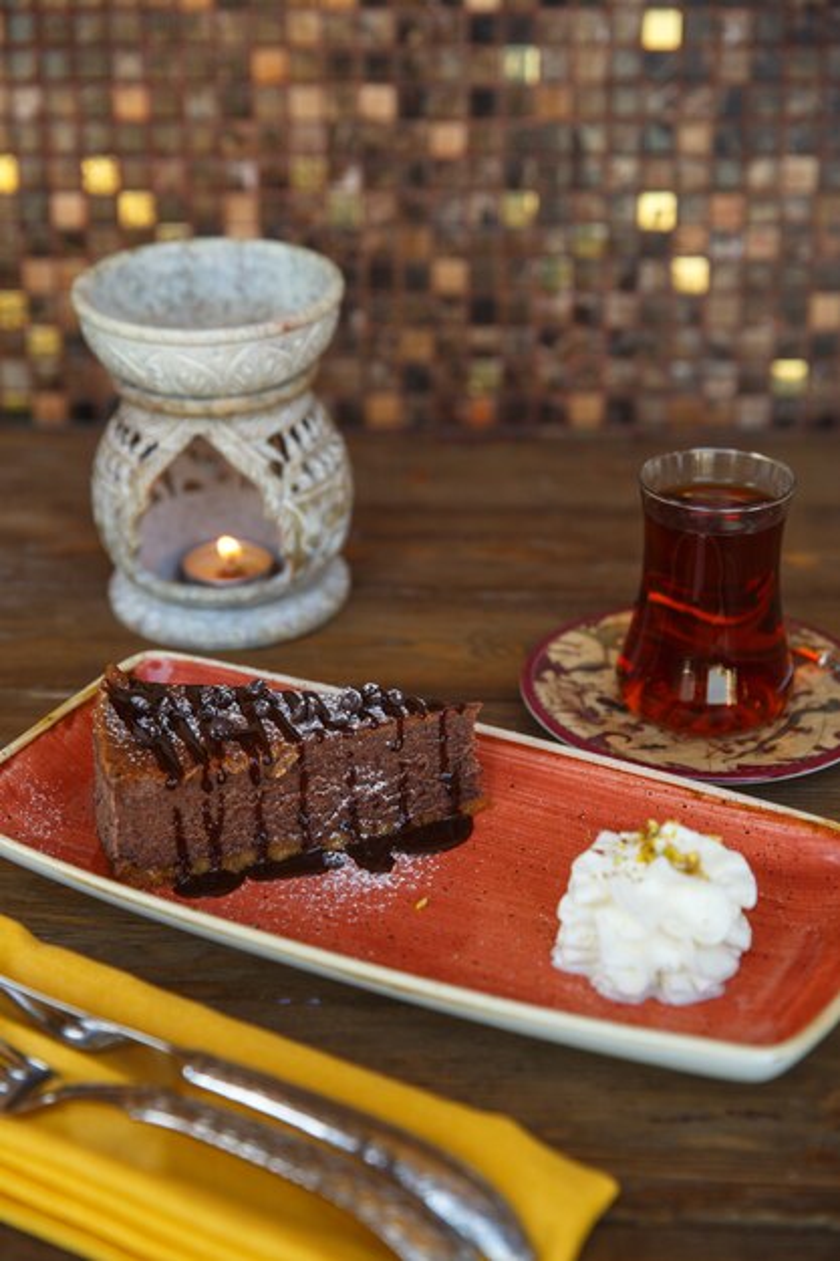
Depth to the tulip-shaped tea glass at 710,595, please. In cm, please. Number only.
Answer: 76.7
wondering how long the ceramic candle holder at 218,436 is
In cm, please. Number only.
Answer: 13.3
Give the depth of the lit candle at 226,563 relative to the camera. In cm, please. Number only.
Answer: 86.9
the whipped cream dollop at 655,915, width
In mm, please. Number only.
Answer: 53
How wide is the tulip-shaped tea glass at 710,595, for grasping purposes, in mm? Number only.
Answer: 42
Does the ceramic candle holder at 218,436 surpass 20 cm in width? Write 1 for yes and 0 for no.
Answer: 0
